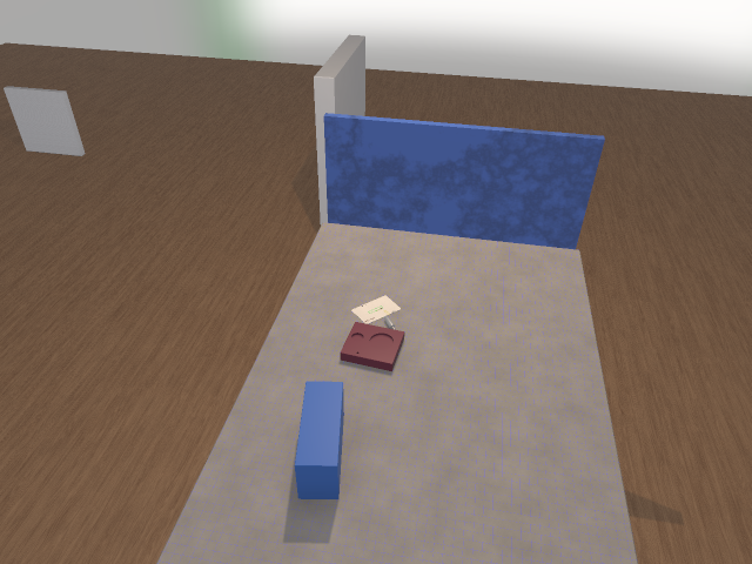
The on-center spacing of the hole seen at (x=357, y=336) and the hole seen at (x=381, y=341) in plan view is 4.6 cm.
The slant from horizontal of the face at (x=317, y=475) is 90 degrees.
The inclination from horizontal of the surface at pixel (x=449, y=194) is 90 degrees.
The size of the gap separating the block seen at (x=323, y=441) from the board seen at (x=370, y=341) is 11.8 cm.
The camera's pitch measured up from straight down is 53 degrees.
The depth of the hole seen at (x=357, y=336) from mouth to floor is 0.5 cm.
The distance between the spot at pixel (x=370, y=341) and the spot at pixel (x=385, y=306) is 12.4 cm.
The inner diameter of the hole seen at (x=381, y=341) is 4.5 cm.
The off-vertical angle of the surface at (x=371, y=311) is 90 degrees.
